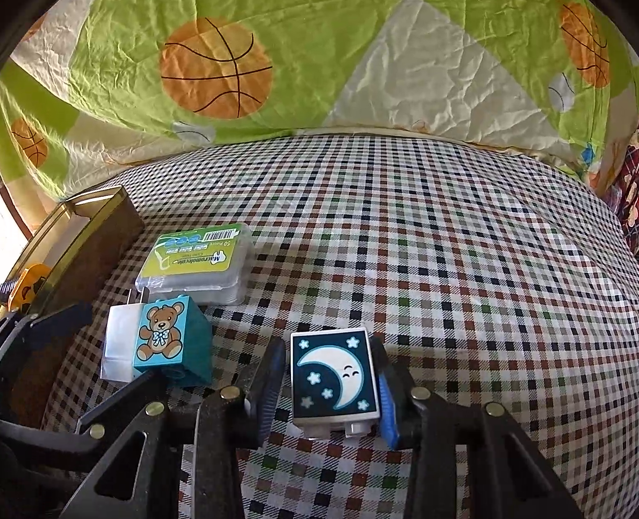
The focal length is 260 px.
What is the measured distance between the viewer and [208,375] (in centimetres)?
11.3

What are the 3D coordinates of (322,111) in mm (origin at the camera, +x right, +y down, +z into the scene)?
(3, -187, 286)

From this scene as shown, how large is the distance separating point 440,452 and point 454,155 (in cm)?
31.4

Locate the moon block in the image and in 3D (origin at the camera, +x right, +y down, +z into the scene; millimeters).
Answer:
(334, 376), at (6, 43, 88)

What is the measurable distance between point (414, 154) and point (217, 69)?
26.5 cm

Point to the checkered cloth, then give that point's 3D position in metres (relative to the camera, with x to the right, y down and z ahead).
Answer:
(466, 261), at (0.102, 0.000, 0.159)

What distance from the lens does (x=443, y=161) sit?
257 millimetres

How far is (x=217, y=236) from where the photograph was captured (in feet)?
0.52

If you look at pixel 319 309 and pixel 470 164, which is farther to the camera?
pixel 470 164

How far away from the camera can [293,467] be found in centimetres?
8.5

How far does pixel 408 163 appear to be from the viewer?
0.840 feet

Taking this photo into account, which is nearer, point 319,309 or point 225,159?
point 319,309

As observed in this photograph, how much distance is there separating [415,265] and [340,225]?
6.3 cm

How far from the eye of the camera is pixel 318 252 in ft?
0.58

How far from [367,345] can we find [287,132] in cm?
31.4

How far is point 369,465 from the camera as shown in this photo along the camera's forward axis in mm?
83

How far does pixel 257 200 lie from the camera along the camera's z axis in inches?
8.96

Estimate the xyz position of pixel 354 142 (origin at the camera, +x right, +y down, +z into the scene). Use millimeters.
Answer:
(43, -149, 300)

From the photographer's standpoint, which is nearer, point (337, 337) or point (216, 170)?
point (337, 337)
